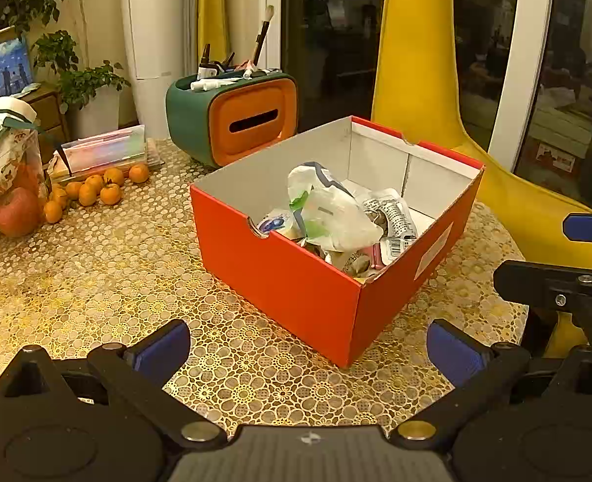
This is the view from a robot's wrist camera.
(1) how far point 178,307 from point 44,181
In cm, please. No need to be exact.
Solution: 36
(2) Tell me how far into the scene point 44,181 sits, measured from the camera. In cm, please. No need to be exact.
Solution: 50
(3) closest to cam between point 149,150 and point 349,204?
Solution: point 349,204
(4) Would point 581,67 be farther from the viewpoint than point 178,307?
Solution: yes
